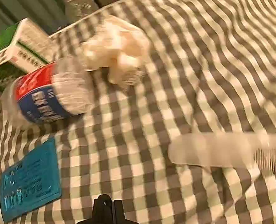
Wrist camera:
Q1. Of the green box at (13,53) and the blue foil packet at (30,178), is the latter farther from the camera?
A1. No

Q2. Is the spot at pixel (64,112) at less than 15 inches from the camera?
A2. Yes

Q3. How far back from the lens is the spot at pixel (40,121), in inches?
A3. 7 inches

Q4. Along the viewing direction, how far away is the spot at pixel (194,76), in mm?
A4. 177 millimetres

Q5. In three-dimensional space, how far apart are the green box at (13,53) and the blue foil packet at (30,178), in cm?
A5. 15 centimetres

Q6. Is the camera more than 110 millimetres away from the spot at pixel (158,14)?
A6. Yes

